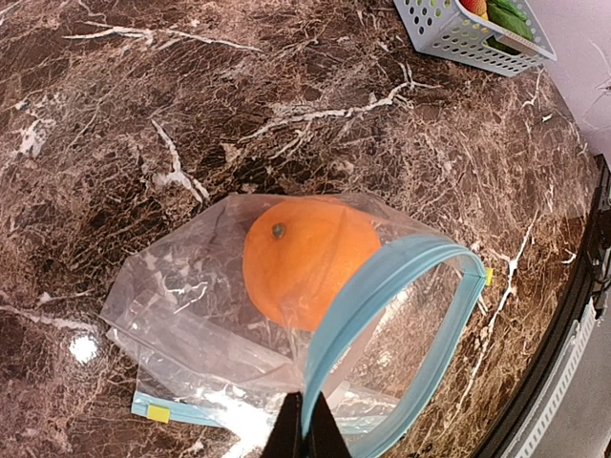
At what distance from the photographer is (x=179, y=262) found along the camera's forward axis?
0.647 feet

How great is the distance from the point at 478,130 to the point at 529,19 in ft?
0.686

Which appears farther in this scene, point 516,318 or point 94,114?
point 516,318

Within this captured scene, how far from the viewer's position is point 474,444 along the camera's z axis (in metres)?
0.249

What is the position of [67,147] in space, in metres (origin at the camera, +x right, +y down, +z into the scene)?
(-0.158, -0.057, 0.182)

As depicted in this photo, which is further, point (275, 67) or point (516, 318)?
point (516, 318)

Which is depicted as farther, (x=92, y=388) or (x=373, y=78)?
(x=373, y=78)

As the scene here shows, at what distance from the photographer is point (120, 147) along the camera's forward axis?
195 mm

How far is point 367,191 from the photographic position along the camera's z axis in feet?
0.820

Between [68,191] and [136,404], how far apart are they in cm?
14.5

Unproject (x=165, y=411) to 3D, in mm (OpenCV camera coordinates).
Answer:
(-83, 114, 173)

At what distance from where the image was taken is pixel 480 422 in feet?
0.836

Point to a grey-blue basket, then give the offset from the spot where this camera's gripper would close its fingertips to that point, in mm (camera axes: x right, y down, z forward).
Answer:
(449, 32), offset (146, -247, 165)

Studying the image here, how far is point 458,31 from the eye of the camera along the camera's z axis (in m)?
0.251

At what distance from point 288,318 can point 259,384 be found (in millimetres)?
76

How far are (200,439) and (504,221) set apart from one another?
34.4cm

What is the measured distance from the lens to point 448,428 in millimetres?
241

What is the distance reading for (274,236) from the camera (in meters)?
0.155
